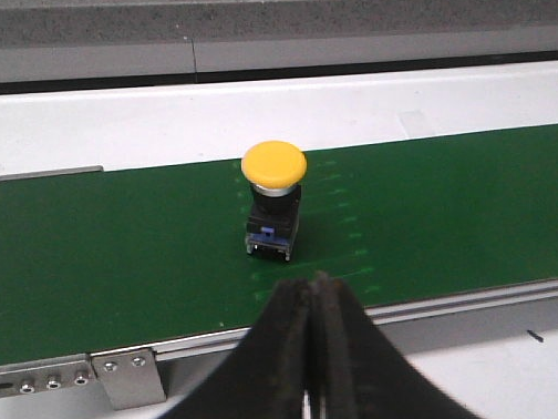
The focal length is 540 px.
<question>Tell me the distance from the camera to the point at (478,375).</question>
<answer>approx. 0.383 m</answer>
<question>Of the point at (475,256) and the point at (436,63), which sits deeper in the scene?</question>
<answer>the point at (436,63)</answer>
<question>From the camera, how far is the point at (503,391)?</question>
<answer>approx. 0.375 m</answer>
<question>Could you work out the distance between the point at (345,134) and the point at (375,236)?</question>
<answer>approx. 0.204 m</answer>
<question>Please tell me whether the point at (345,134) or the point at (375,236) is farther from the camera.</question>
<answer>the point at (345,134)</answer>
